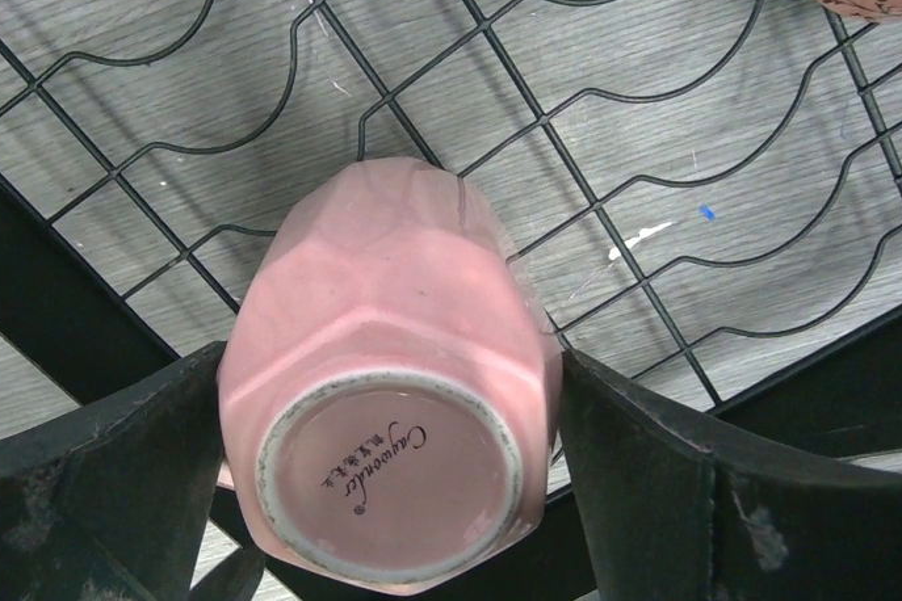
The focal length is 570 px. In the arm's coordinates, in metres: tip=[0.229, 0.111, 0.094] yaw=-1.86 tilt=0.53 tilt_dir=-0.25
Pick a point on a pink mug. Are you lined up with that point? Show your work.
Pink mug: pixel (389, 374)
Where the gripper would land: (392, 361)
Offset right in the image ≈ 0.001 m
Offset up in the image ≈ 0.024 m (measured parallel to the ground, though from here the point appears below the landing spot)
Image right, in the arm's axes = (cos(yaw), sin(yaw)) = (cos(-1.86), sin(-1.86)) = (-0.285, -0.958)
Image up, in the arm's axes = (-sin(yaw), cos(yaw)) = (0.958, -0.285)
Move = offset right · image right + offset up · image up = 0.001 · (-0.285, -0.958) + 0.024 · (0.958, -0.285) = (0.023, -0.008) m
Target = tip + move = (0.229, 0.111) + (0.023, -0.008) = (0.252, 0.103) m
Distance to move = √(0.023² + (-0.008)²) = 0.024 m
Lined up (within 0.02 m)? 0.024 ≥ 0.02, so no
